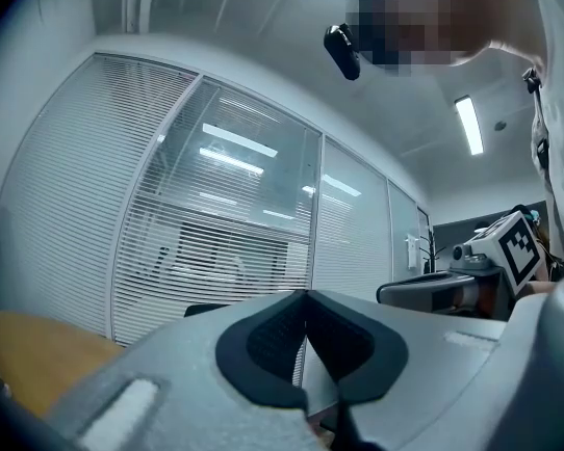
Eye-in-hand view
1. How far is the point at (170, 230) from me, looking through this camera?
Approximately 65.9 centimeters.
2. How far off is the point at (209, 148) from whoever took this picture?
Somewhere near 78.0 centimeters.
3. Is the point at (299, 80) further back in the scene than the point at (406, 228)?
No.
